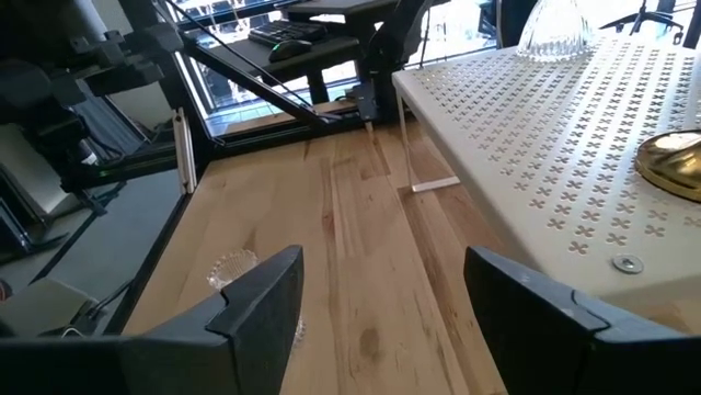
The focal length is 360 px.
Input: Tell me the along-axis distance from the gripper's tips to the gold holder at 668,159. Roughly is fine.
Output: 7 centimetres
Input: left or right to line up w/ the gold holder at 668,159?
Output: right
